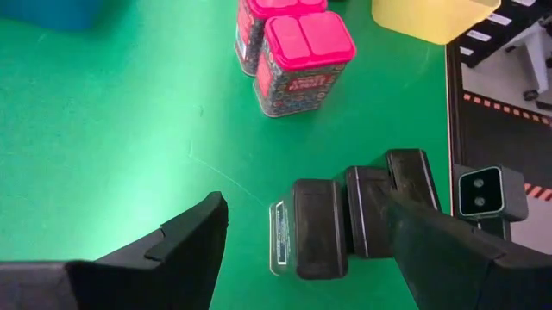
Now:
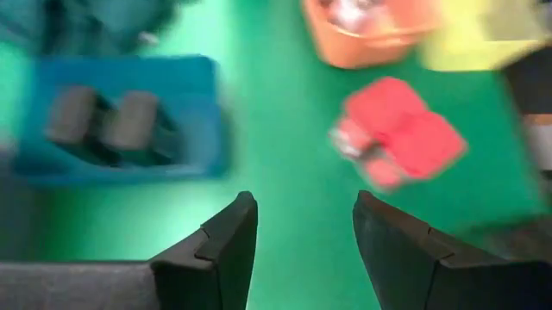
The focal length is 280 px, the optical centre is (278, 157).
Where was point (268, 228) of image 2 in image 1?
[110, 106]
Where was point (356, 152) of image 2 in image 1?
[245, 54]
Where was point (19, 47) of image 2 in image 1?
out of view
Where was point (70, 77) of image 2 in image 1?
out of view
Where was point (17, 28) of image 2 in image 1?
out of view
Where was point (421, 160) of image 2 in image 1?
[295, 48]
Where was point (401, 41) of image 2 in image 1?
out of view
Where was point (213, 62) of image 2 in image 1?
out of view
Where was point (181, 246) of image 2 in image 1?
on the gripper
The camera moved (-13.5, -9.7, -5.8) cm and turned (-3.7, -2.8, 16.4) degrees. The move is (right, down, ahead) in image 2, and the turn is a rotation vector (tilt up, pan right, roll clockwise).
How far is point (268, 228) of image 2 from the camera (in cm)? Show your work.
Same point in image 1: (110, 106)
Lens distortion: small
Corrected for the turn = (110, 106) rotated by (3.7, 2.8, -16.4) degrees = (117, 136)
Shift in x = 117 − 268 = -151 px
Pixels from centre = 117 − 278 = -161 px
Depth = (focal length × move right − pixels from centre × move ahead) / shift = (280 × (-13.5) − (-161) × (-5.8)) / (-151) = (-3780 − 933.8) / (-151) = -4713.8 / (-151) = 31.2 cm
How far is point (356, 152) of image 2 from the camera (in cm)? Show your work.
Same point in image 1: (245, 54)
Lens distortion: small
Corrected for the turn = (245, 54) rotated by (3.7, 2.8, -16.4) degrees = (227, 46)
Shift in x = 227 − 356 = -129 px
Pixels from centre = 227 − 278 = -51 px
Depth = (focal length × move right − pixels from centre × move ahead) / shift = (280 × (-13.5) − (-51) × (-5.8)) / (-129) = (-3780 − 295.8) / (-129) = -4075.8 / (-129) = 31.6 cm
